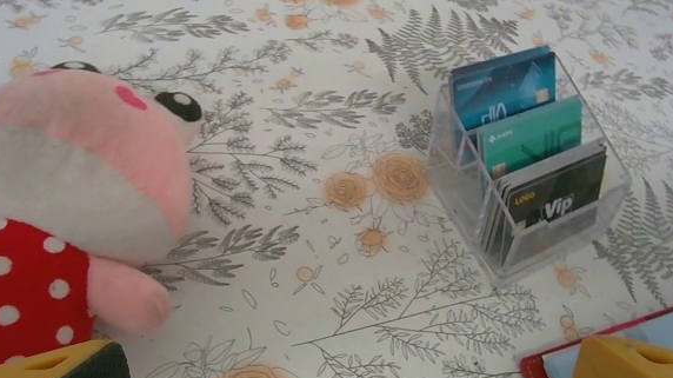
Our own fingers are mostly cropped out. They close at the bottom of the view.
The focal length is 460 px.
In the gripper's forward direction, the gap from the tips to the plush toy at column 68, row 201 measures 11 centimetres.
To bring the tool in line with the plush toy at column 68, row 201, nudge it left.
